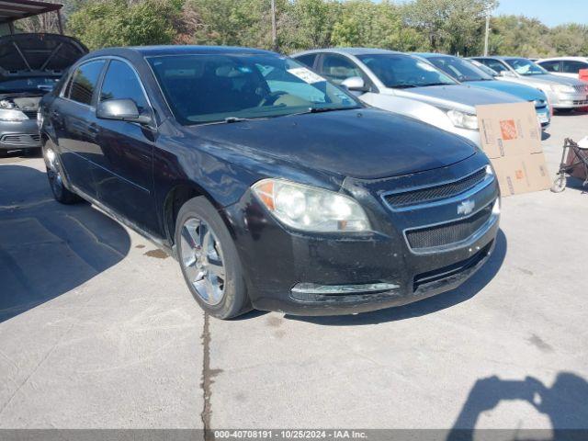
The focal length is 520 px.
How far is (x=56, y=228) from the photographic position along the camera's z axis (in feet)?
17.0

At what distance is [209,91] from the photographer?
3746 millimetres

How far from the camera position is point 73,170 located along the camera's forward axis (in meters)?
5.06

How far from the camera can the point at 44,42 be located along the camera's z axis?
9102mm

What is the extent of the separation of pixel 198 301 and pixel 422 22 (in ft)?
124

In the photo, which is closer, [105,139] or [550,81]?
[105,139]

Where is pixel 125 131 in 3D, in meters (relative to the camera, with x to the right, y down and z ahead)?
(-1.23, -0.65, 3.84)

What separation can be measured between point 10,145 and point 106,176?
192 inches

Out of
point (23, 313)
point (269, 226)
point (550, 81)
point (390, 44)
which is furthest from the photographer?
point (390, 44)

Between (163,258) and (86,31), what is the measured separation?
2436 cm

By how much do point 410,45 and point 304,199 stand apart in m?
33.9

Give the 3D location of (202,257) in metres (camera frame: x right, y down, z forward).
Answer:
(-0.57, 0.23, 3.30)

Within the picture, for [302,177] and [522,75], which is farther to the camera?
[522,75]

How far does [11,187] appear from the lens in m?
6.81

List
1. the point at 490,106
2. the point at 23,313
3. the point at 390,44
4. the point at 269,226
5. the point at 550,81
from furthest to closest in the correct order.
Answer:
the point at 390,44 → the point at 550,81 → the point at 490,106 → the point at 23,313 → the point at 269,226

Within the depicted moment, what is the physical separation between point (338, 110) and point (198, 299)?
173cm

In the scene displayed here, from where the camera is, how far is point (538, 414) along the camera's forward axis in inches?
95.5

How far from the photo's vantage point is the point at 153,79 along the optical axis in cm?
367

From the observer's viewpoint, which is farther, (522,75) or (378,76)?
(522,75)

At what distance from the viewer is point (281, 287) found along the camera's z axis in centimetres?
278

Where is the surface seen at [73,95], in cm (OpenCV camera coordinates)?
(-215, -122, 510)

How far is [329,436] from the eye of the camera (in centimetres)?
232

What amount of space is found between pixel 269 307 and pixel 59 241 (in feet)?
9.19
